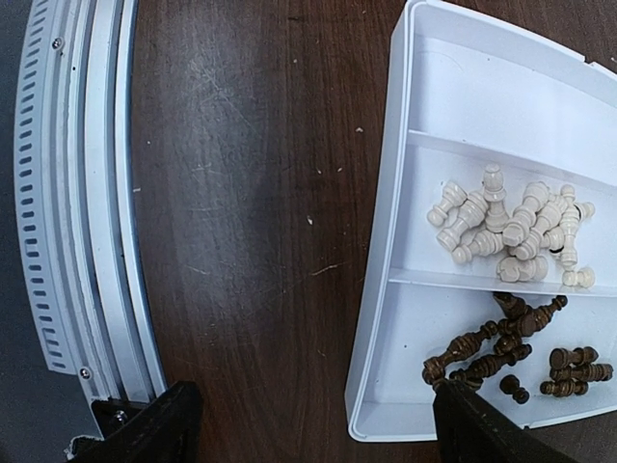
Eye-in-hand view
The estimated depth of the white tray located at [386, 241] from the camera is 16.6 cm.
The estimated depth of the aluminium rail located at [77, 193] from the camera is 19.8 cm.
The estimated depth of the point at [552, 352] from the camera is 20.6 cm.
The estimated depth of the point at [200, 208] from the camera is 20.1 cm.
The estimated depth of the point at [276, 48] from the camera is 19.0 cm.
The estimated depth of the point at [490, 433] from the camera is 6.1 cm.
